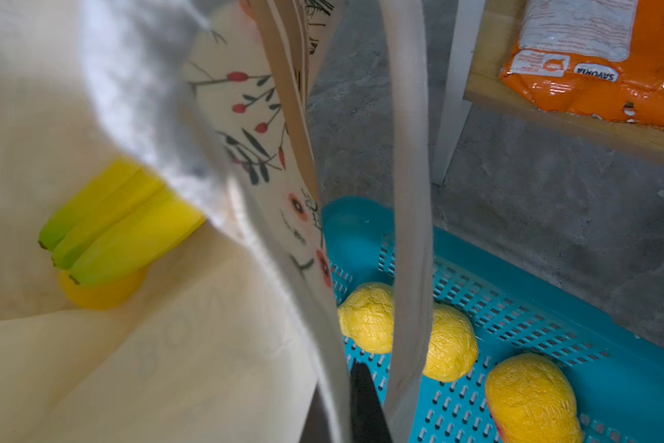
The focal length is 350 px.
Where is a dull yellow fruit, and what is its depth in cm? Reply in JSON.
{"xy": [527, 388], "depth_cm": 24.8}
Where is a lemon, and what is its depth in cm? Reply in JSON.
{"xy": [365, 311], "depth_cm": 28.3}
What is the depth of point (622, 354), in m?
0.217
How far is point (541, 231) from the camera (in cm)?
33.8
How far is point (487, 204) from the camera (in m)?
0.354
